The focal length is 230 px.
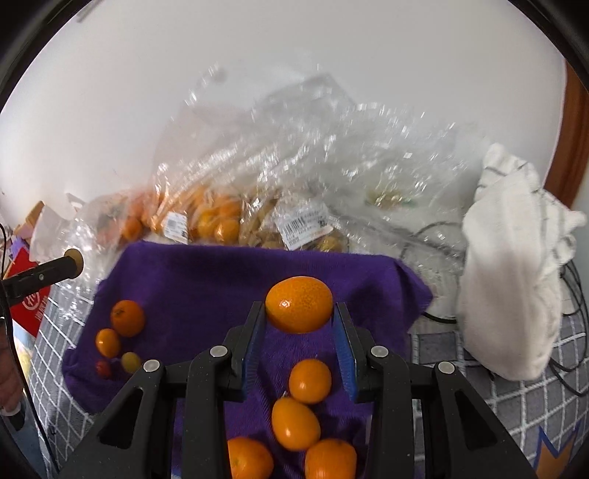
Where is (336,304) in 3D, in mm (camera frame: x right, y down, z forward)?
(19, 27, 112)

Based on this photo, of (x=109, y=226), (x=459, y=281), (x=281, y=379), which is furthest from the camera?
(x=109, y=226)

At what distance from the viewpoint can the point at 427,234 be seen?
226 mm

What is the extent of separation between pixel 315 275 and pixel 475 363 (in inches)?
6.70

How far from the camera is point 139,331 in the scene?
18.9 cm

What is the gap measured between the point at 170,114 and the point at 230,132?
4.83 inches

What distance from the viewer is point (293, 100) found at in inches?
8.95

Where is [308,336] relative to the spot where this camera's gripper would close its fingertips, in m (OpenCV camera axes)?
(0.007, 0.035, 0.050)

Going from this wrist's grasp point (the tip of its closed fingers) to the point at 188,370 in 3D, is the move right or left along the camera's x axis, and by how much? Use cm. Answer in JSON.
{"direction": "left", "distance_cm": 4.3}

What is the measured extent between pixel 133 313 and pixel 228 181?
20.3 cm

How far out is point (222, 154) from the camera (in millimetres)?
269

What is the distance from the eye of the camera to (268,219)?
237mm

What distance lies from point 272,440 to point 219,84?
0.384 metres

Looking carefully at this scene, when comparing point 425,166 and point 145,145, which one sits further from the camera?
point 145,145

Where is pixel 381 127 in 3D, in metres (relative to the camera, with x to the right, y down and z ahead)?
(0.083, -0.123, 0.192)

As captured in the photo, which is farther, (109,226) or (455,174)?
(109,226)

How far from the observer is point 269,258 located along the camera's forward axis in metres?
0.206

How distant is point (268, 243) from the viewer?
0.232 meters

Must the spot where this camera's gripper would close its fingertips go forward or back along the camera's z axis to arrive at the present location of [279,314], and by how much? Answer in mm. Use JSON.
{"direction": "back", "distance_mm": 22}

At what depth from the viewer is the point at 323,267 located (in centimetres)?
19.5

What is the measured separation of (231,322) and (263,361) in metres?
0.050

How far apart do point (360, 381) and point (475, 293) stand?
0.149 meters

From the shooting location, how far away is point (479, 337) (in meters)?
0.125

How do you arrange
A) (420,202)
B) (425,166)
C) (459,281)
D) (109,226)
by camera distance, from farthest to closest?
(109,226), (420,202), (425,166), (459,281)

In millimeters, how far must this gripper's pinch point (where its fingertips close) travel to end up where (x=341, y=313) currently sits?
31

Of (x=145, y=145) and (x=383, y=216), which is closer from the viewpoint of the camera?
(x=383, y=216)

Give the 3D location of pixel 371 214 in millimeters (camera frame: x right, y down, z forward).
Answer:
(78, -39, 233)
